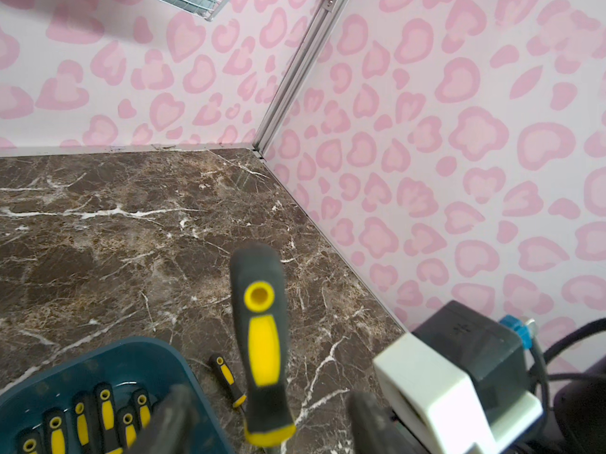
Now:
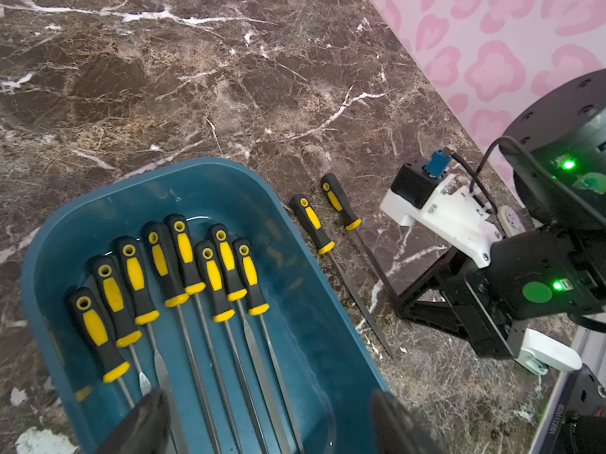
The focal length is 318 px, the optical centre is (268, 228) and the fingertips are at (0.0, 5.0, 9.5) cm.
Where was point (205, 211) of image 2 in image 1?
[130, 377]
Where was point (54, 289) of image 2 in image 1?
out of view
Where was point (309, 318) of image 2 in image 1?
out of view
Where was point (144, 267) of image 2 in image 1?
[67, 438]
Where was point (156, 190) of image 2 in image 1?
[88, 364]
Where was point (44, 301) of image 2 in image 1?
out of view
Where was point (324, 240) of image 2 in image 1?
[237, 393]
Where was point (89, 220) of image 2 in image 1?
[23, 398]
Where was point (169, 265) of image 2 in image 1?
[90, 433]
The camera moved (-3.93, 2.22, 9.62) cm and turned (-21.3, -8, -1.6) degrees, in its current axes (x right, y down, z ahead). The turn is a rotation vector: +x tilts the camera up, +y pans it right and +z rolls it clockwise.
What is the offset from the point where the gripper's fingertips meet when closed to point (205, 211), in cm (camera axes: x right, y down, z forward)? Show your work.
In image 1: (130, 377)
Lens distortion: small, but non-square pixels can throw off triangulation
Estimated depth ≈ 27.4 cm
Right of the camera = (x - centre x) · depth / focal length = (205 - 268) · 27.4 / 318 = -5.4 cm
Down from the camera = (y - centre y) · depth / focal length = (211 - 228) · 27.4 / 318 = -1.5 cm
From the fingertips = (right, down, depth) - fingertips = (-5.4, -1.5, 27.4) - (0.0, 5.0, 9.5) = (-5.4, -6.5, 17.9) cm
If I closed now, would that point be between the fingertips? no
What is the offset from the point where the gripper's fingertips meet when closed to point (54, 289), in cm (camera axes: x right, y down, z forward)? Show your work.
In image 1: out of view, so can't triangulate
Estimated depth ≈ 19.6 cm
Right of the camera ≈ -13.2 cm
Down from the camera ≈ 3.5 cm
From the fingertips = (right, down, depth) - fingertips = (-13.2, 3.5, 19.6) - (0.0, 5.0, 9.5) = (-13.2, -1.5, 10.1) cm
If I closed now, would that point be between the fingertips? no
